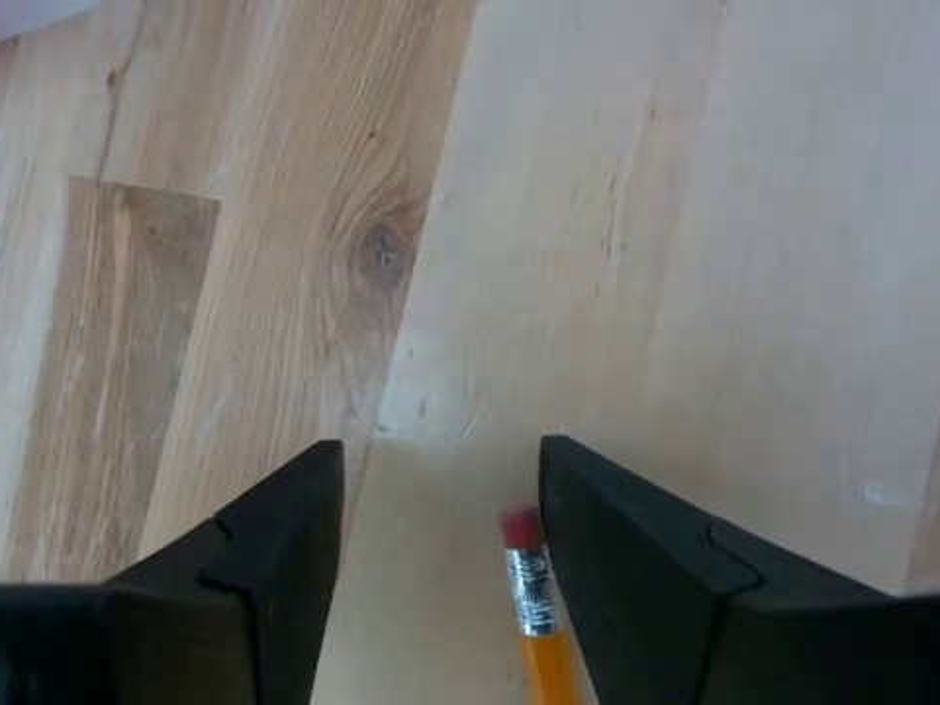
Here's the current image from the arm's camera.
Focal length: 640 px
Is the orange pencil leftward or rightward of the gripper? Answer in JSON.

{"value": "right"}

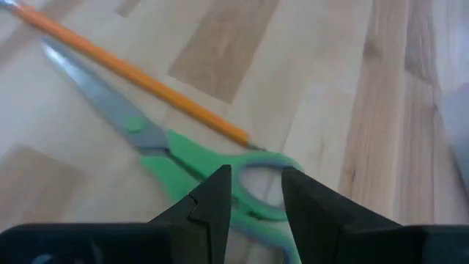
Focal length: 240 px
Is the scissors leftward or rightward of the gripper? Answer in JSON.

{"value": "left"}

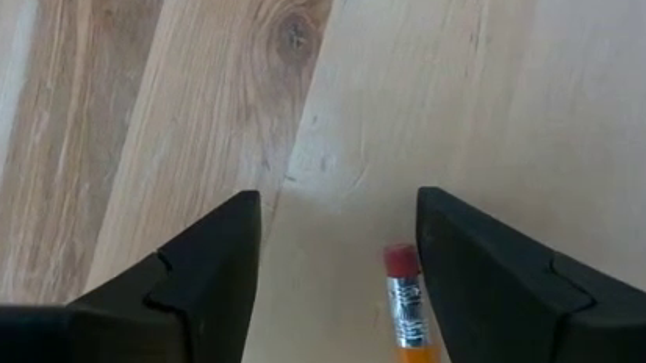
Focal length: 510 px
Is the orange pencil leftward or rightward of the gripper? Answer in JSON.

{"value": "right"}

